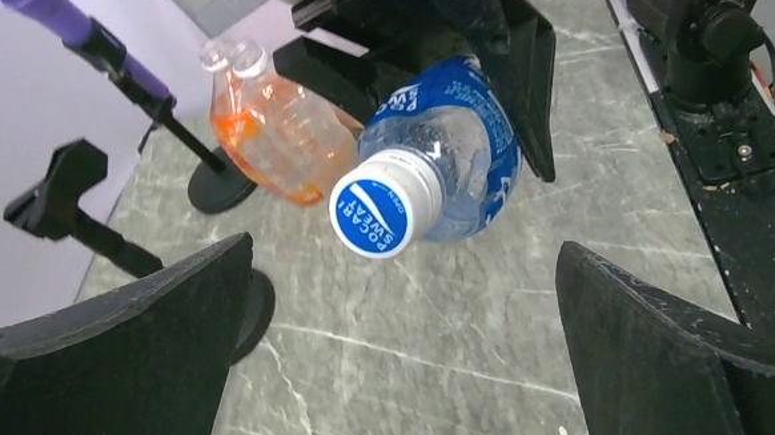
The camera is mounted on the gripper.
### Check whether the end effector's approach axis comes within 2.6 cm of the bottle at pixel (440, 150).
Yes

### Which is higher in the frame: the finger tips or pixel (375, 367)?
The finger tips

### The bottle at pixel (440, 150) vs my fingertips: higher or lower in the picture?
Higher

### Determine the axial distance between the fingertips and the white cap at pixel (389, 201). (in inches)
About 0.6 in

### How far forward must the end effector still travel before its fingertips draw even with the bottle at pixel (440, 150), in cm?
About 4.9 cm

